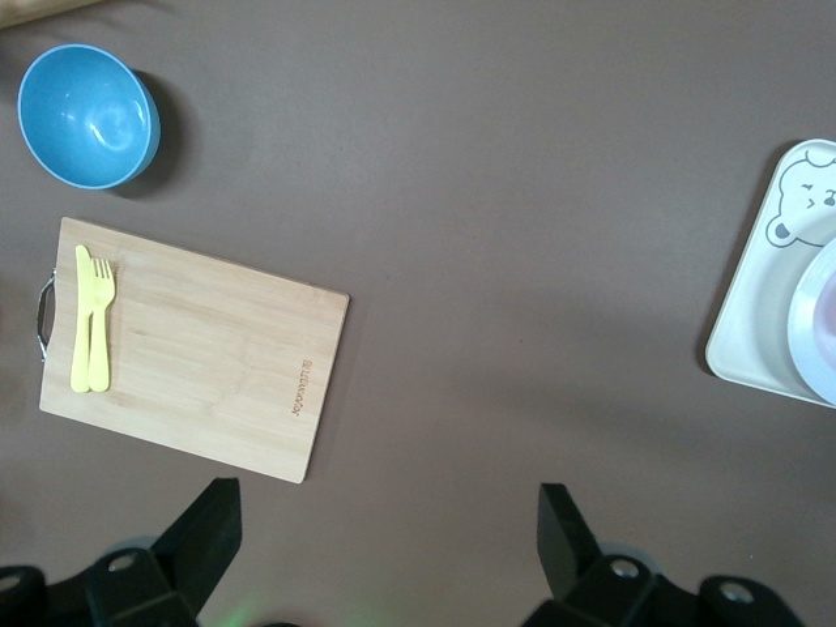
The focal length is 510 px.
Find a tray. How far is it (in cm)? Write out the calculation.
Pixel: (747, 352)
Edge pixels: (769, 391), (773, 178)
Size in pixels = sqrt((773 - 769)**2 + (391 - 178)**2) = 213 px
Real size ~ 23.5 cm
Distance = focal length * real size / size in pixels = 510 * 23.5 / 213 = 56.3 cm
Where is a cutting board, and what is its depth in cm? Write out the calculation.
Pixel: (222, 346)
Edge pixels: (55, 315), (325, 390)
Size in pixels = sqrt((325 - 55)**2 + (390 - 315)**2) = 280 px
Real size ~ 32.5 cm
Distance = focal length * real size / size in pixels = 510 * 32.5 / 280 = 59.2 cm
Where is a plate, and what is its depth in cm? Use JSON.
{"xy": [811, 323], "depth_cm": 55.0}
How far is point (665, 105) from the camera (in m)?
0.522
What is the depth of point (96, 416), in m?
0.602
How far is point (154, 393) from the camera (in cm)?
59.3
